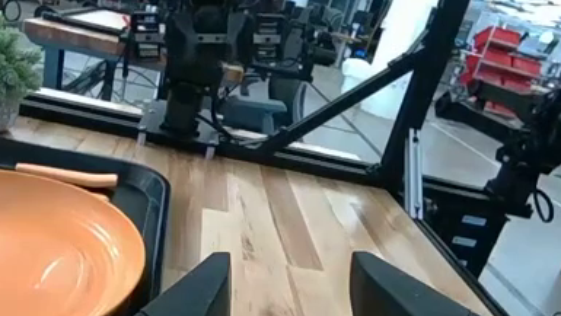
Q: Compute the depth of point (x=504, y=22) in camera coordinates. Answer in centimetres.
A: roughly 442.8 centimeters
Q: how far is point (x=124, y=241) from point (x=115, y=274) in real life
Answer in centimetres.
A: roughly 4.1 centimeters
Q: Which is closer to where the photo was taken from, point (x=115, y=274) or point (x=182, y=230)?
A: point (x=115, y=274)
